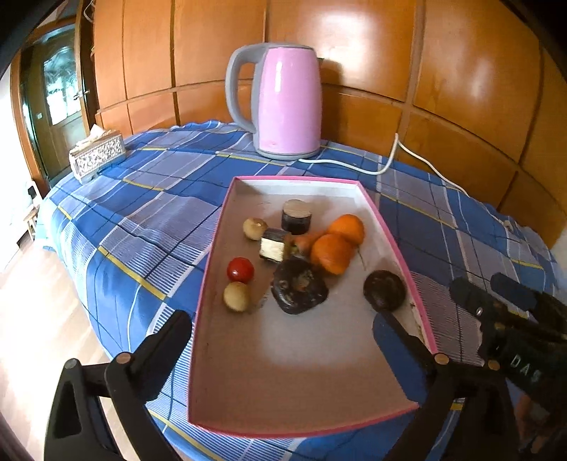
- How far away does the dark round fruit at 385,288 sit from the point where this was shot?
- About 7.0 inches.
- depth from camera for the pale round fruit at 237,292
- About 6.8 inches.
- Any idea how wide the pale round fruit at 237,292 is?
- About 0.9 inches.
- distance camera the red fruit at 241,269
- About 7.6 inches.
